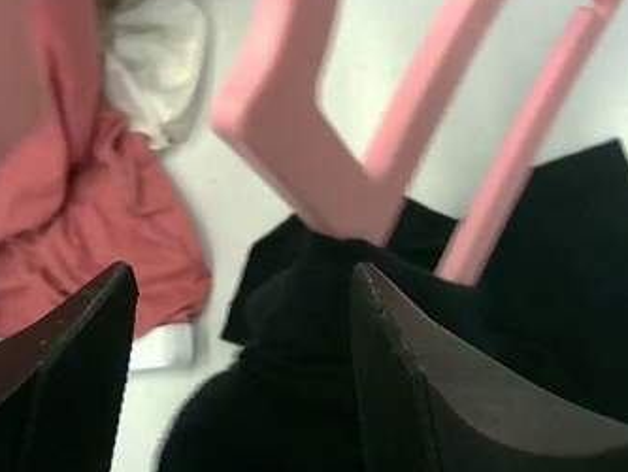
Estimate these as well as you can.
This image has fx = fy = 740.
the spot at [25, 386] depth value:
8.3 cm.
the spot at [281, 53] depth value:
11.8 cm.
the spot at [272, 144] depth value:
12.8 cm.
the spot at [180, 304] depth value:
53.0 cm.
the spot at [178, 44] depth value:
57.4 cm.
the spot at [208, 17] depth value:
58.6 cm.
